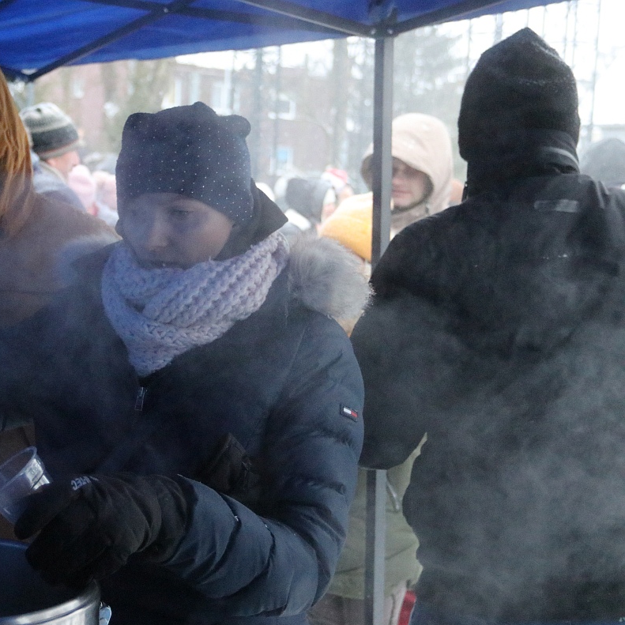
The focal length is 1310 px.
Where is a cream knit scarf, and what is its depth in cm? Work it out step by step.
Position in the image: (185, 299)
Endpoints: (111, 324), (285, 264)
Apparent size = sqrt((285 - 111)^2 + (324 - 264)^2) = 184 px
Real size ≈ 26.7 cm
Distance from the camera = focal length * real size / apparent size = 1310 * 26.7 / 184 = 190.1 cm
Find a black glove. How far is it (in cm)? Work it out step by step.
Position in the image: (103, 525)
Endpoints: (17, 536), (188, 504)
Apparent size = sqrt((188 - 17)^2 + (536 - 504)^2) = 174 px
Real size ≈ 19.5 cm
Distance from the camera = focal length * real size / apparent size = 1310 * 19.5 / 174 = 146.8 cm
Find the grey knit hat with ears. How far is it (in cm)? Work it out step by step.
Position in the image: (188, 160)
Endpoints: (122, 142), (249, 174)
Apparent size = sqrt((249 - 122)^2 + (174 - 142)^2) = 131 px
Real size ≈ 19.4 cm
Distance from the camera = focal length * real size / apparent size = 1310 * 19.4 / 131 = 194.0 cm
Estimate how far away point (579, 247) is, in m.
2.152
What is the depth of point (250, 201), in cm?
196.4
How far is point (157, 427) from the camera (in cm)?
184.4
